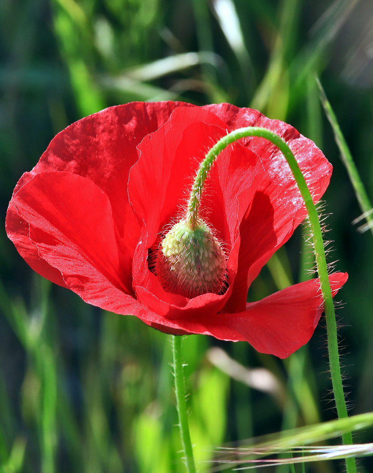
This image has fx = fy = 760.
Prompt: What's the overall length of the red poppy flower?
Response: Approx. 7.5 cm

Prompt: The hairy seed capsule: how wide?
Response: Approx. 1.5 cm

